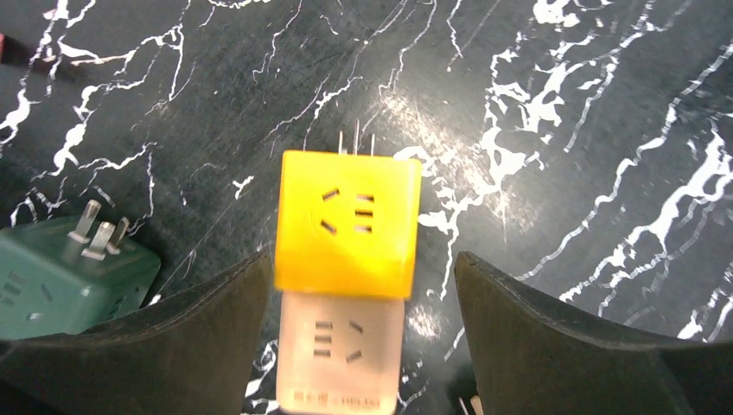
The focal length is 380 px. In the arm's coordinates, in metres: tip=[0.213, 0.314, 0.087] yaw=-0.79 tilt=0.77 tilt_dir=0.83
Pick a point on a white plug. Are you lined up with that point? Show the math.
White plug: pixel (340, 330)
Where the gripper would land if lowered straight down: (363, 254)
Error right in the picture ≈ -0.010 m
Error up in the picture ≈ -0.035 m
Picture right, in the arm's axes = (cos(yaw), sin(yaw)) = (cos(-0.79), sin(-0.79)) = (0.704, -0.710)
Picture up, in the arm's axes = (-sin(yaw), cos(yaw)) = (0.710, 0.704)
Move = error right × picture right + error up × picture up = -0.010 × (0.704, -0.710) + (-0.035) × (0.710, 0.704) = (-0.032, -0.018) m
Goal = tip + move = (0.213, 0.314) + (-0.032, -0.018) = (0.181, 0.296) m
Length of the move = √((-0.032)² + (-0.018)²) = 0.037 m
Lined up (within 0.02 m)? 0.037 ≥ 0.02, so no
